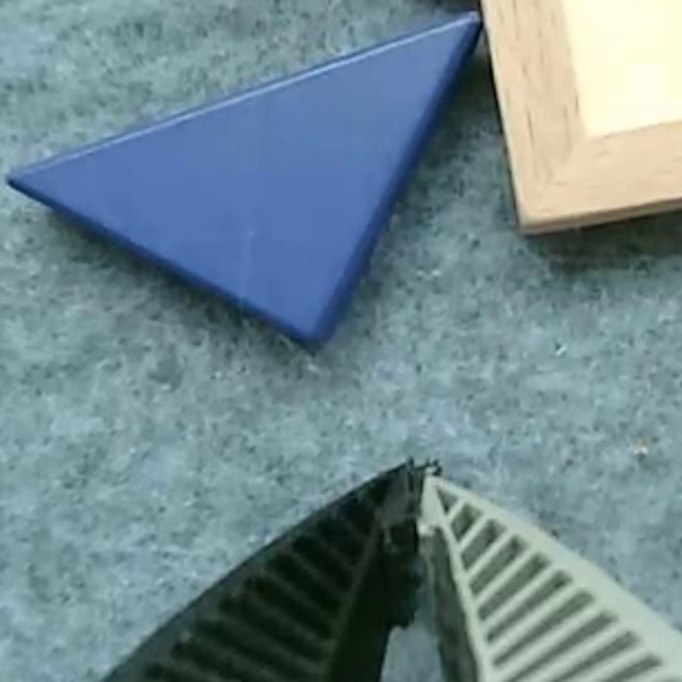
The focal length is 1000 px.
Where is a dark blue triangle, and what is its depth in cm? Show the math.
Location: (262, 182)
Edge pixels: (240, 93), (325, 337)
Size in the image = sqrt((325 - 240)^2 + (337 - 93)^2) = 258 px
Physical size: about 3.3 cm
Distance from the camera = focal length * physical size / size in the image = 1000 * 3.3 / 258 = 12.8 cm
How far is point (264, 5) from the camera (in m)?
0.14
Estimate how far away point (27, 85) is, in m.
0.14
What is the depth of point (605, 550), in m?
0.13
